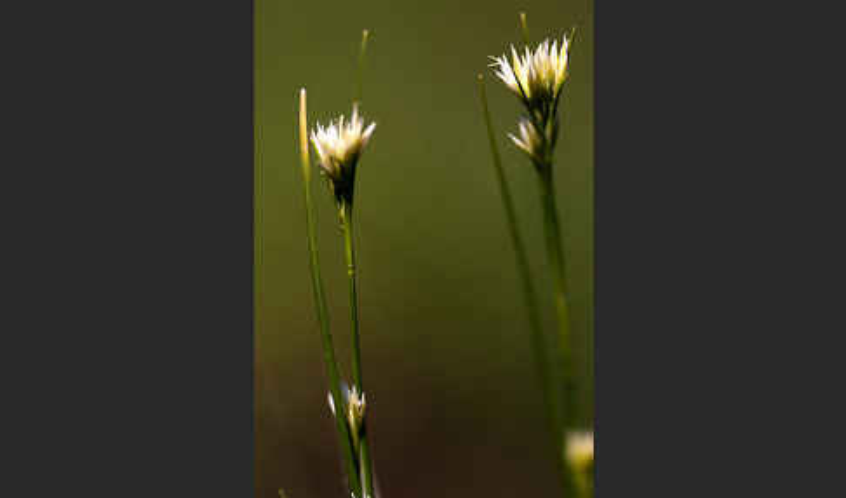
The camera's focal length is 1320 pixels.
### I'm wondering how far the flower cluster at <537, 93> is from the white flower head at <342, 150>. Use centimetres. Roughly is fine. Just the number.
3

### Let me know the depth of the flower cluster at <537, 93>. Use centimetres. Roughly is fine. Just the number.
19

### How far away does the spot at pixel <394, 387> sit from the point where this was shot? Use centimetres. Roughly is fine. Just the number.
22

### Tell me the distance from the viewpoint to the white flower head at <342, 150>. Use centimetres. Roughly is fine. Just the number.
20

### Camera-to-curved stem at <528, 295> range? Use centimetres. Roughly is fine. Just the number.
18

